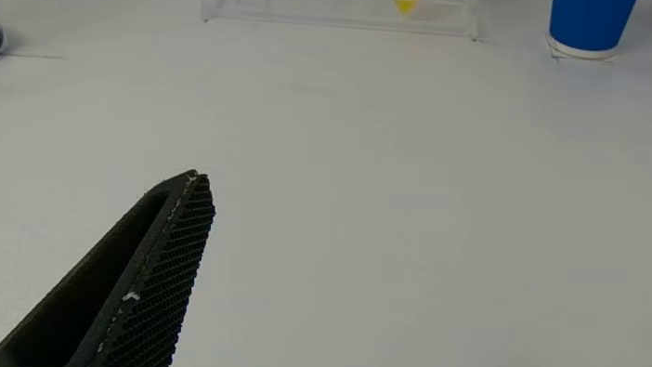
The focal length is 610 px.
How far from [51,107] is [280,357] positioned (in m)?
0.257

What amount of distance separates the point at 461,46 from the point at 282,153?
208 millimetres

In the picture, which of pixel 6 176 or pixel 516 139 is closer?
pixel 6 176

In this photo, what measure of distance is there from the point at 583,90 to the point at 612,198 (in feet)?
0.438

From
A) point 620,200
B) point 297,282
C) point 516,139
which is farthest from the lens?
point 516,139

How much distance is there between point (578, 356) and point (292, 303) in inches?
5.07

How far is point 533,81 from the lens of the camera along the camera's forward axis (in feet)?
1.480

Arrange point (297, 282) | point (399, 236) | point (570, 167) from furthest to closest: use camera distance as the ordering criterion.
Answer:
point (570, 167) → point (399, 236) → point (297, 282)

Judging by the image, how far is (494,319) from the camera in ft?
0.876

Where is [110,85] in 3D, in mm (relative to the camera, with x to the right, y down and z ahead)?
(-146, -67, 440)

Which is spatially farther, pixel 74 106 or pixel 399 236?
pixel 74 106

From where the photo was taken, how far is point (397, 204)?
334mm

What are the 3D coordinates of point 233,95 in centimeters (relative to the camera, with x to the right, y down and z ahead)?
(-6.2, -6.1, 43.1)

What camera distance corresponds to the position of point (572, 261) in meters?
0.296

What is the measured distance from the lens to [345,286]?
285 millimetres

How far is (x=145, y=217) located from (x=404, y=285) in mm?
190

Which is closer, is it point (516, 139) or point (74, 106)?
point (516, 139)

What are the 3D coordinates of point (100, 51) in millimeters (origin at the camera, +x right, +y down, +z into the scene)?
(-168, -99, 483)

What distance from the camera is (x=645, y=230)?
31.4 centimetres

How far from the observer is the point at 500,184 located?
13.69 inches

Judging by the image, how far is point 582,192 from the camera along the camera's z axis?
341 millimetres

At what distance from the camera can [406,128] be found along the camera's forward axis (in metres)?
0.396

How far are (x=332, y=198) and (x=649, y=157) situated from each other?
0.209 m
